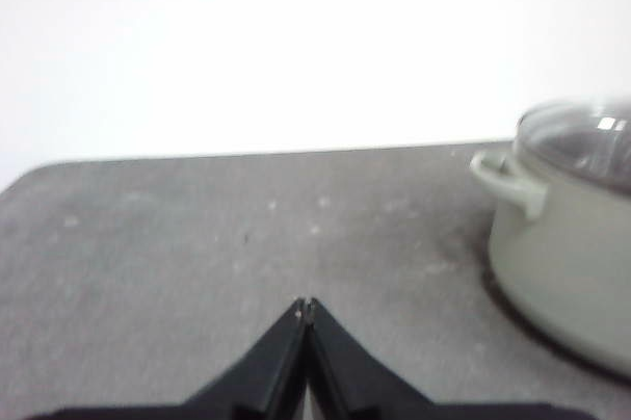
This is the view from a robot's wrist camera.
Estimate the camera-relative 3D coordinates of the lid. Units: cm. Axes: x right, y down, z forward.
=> 24.4, -7.3, 42.4
